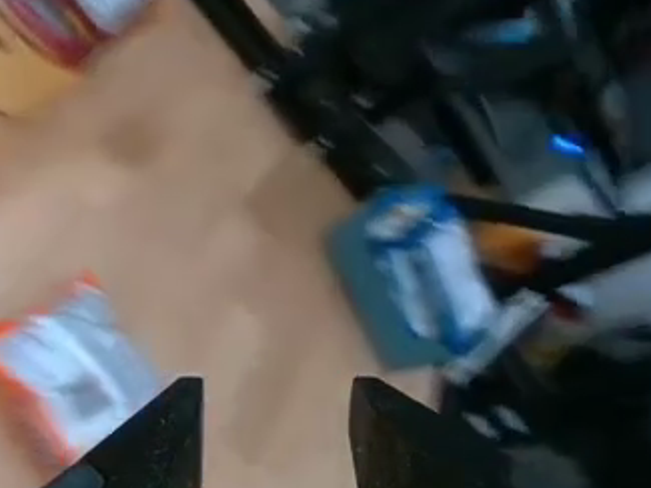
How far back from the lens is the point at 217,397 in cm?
51.4

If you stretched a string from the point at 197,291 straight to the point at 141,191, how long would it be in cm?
10.1

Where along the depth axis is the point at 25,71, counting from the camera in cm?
42.6

